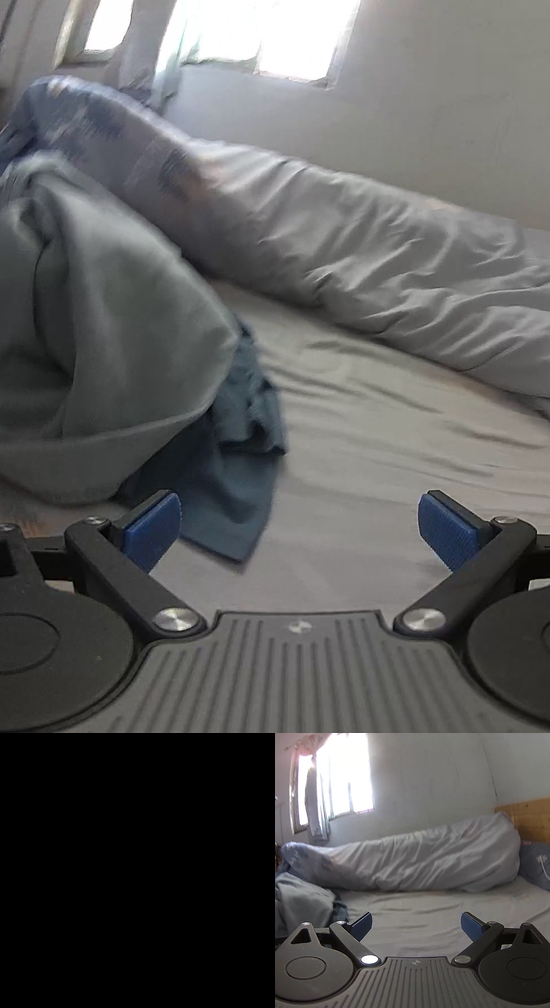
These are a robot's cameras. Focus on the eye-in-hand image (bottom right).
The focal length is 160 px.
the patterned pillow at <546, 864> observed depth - 0.491 m
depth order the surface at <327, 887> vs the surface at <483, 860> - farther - The surface at <327, 887>
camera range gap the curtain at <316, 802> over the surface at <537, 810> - 0.384 m
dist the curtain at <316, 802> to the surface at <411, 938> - 1.367 m
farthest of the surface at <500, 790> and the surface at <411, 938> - The surface at <500, 790>
